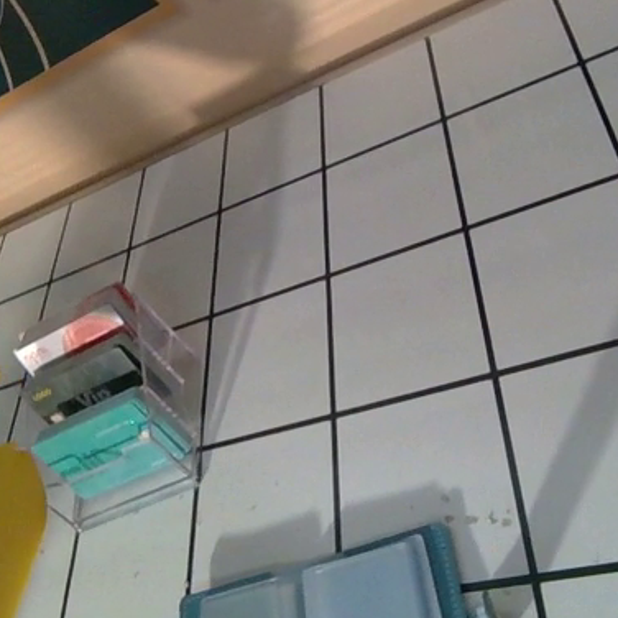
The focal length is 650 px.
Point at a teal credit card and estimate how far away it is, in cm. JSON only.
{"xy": [110, 442], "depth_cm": 40.4}
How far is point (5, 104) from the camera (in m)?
0.62
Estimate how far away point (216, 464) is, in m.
0.41
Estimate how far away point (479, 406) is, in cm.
34.5
